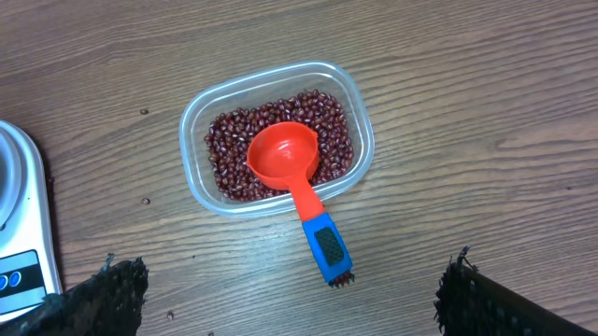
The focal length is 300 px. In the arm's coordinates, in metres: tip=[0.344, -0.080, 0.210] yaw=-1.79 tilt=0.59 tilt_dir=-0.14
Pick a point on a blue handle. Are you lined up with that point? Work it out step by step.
Blue handle: pixel (327, 246)
Where the gripper would land: (305, 243)
Offset right in the image: about 0.015 m
Offset up in the image: about -0.003 m
Image right, in the arm's axes = (cos(yaw), sin(yaw)) = (cos(-1.79), sin(-1.79)) = (-0.217, -0.976)
Image up, in the arm's axes = (-sin(yaw), cos(yaw)) = (0.976, -0.217)
Move = offset right * image right + offset up * image up = 0.015 * (-0.217, -0.976) + (-0.003) * (0.976, -0.217) = (-0.006, -0.014) m
Target = tip + move = (0.344, -0.080) + (-0.006, -0.014) = (0.338, -0.094) m
Length of the move = sqrt((-0.006)^2 + (-0.014)^2) = 0.015 m
Lined up (within 0.02 m)? 0.015 < 0.02, so yes
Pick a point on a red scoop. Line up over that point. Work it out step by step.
Red scoop: pixel (285, 158)
Where the gripper would land: (305, 243)
Offset right in the image: about -0.021 m
Offset up in the image: about 0.073 m
Image right, in the arm's axes = (cos(yaw), sin(yaw)) = (cos(-1.79), sin(-1.79)) = (-0.217, -0.976)
Image up, in the arm's axes = (-sin(yaw), cos(yaw)) = (0.976, -0.217)
Move = offset right * image right + offset up * image up = -0.021 * (-0.217, -0.976) + 0.073 * (0.976, -0.217) = (0.076, 0.005) m
Target = tip + move = (0.344, -0.080) + (0.076, 0.005) = (0.420, -0.075) m
Length of the move = sqrt(0.076^2 + 0.005^2) = 0.076 m
Already lined up (within 0.02 m)? 0.076 >= 0.02, so no
